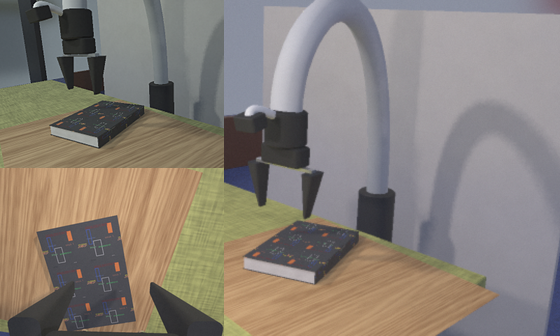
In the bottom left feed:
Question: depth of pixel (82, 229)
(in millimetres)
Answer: 201 millimetres

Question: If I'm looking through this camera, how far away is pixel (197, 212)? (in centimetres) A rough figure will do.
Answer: 22 centimetres

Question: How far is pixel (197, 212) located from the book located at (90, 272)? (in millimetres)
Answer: 200 millimetres

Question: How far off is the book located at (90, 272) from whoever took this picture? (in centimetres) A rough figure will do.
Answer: 22 centimetres

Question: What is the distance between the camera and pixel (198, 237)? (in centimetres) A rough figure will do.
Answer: 23 centimetres

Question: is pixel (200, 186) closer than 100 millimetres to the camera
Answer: No

